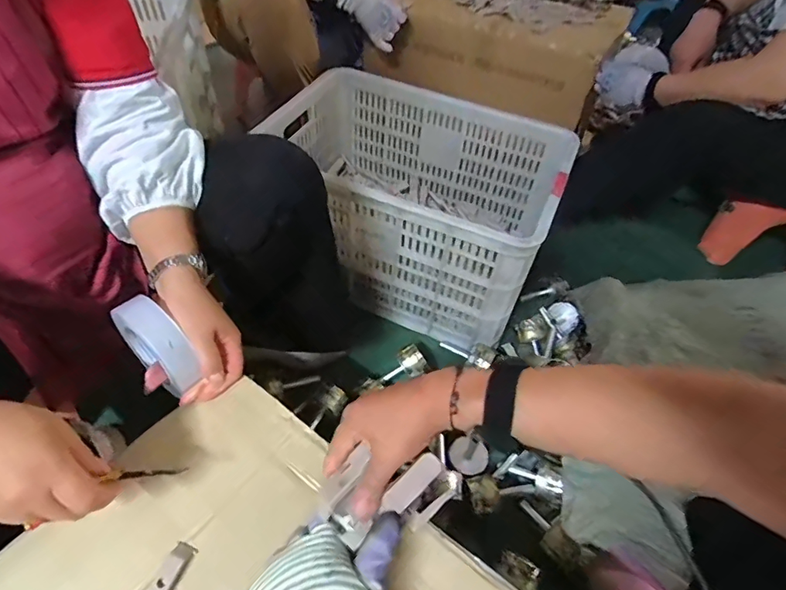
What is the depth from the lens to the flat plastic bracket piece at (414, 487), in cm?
39.8
